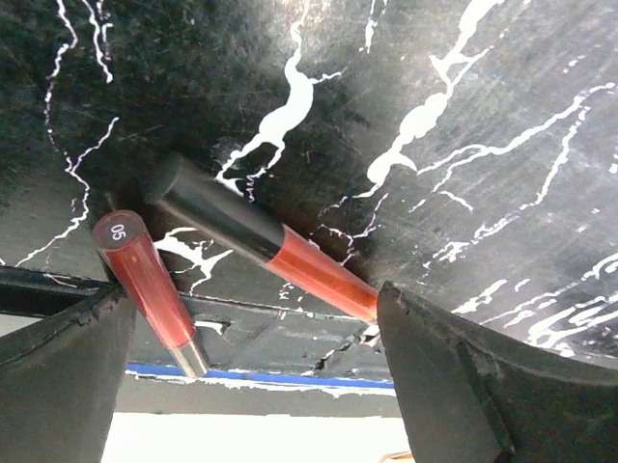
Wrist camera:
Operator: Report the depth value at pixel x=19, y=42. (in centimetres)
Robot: 7.1 centimetres
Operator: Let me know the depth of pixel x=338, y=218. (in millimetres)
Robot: 130 millimetres
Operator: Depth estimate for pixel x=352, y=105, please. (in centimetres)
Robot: 9.9 centimetres
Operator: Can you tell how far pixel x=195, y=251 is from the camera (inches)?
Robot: 5.0 inches
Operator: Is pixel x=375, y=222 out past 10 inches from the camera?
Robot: no
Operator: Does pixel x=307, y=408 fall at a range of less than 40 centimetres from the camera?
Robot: yes
